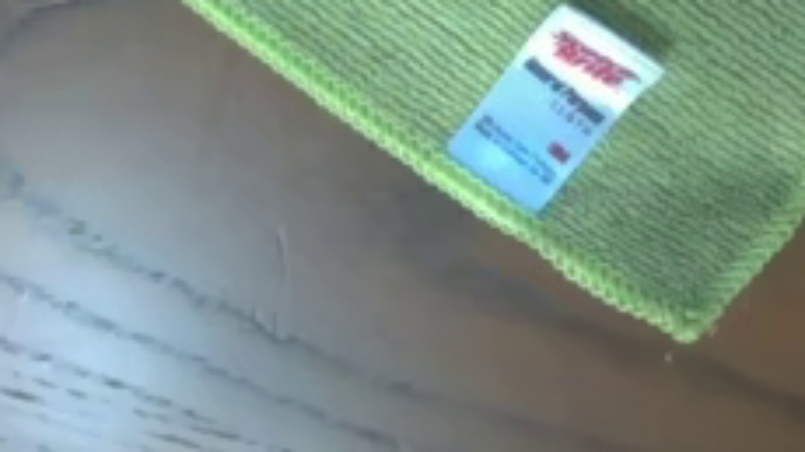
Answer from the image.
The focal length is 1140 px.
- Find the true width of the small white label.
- A gripper closing on the small white label needs an opening of about 0.8 in.
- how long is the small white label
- The actual length of the small white label is close to 1.3 in.
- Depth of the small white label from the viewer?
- From the viewpoint of this photo, the small white label is 8.0 in away.
